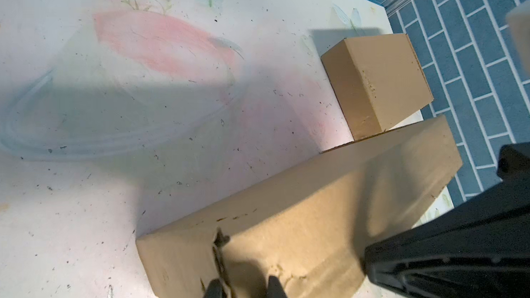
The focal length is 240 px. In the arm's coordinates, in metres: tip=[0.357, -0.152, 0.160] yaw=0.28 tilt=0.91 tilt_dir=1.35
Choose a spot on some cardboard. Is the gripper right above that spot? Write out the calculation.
Cardboard: pixel (299, 224)
Where the gripper would land: (239, 289)
Offset right in the picture ≈ 0.028 m
Offset up in the picture ≈ 0.023 m
Picture right, in the arm's axes = (cos(yaw), sin(yaw)) = (cos(0.28), sin(0.28)) = (0.961, 0.276)
Picture up, in the arm's axes = (-sin(yaw), cos(yaw)) = (-0.276, 0.961)
Move = offset right × picture right + offset up × picture up = 0.028 × (0.961, 0.276) + 0.023 × (-0.276, 0.961) = (0.021, 0.030) m
New position = tip + move = (0.357, -0.152) + (0.021, 0.030) = (0.378, -0.122) m
Distance to move = √(0.021² + 0.030²) = 0.037 m
Lined up (within 0.02 m)? 0.037 ≥ 0.02, so no
